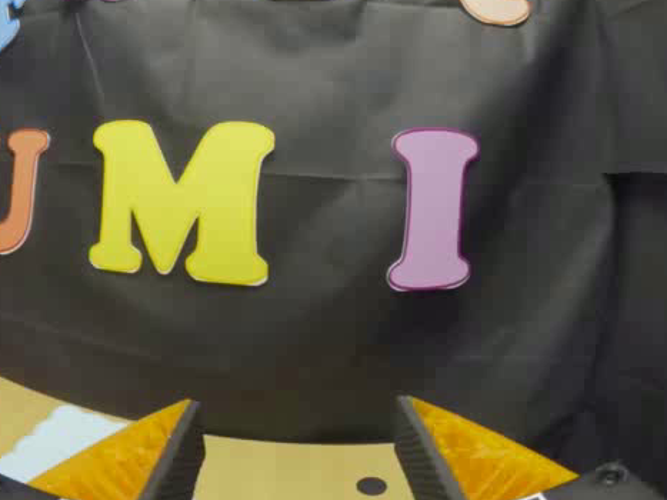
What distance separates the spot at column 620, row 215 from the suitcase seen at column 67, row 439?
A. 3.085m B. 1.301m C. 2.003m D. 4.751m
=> B. 1.301m
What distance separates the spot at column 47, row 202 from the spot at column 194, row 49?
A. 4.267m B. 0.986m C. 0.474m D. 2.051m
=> C. 0.474m
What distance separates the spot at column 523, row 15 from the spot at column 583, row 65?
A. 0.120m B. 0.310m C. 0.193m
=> C. 0.193m
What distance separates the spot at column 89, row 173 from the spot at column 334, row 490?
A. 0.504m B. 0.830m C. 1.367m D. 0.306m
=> B. 0.830m
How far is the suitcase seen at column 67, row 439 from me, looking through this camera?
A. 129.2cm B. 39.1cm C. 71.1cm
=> C. 71.1cm
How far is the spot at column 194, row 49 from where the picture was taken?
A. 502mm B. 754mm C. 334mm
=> B. 754mm
